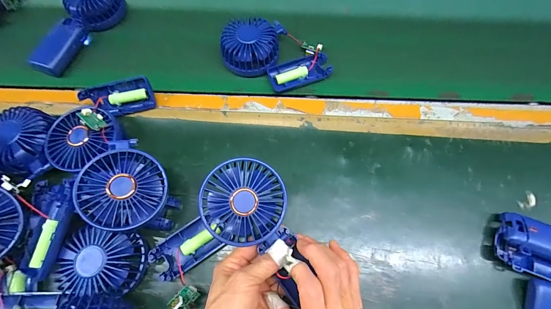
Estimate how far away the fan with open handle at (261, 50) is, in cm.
41.4
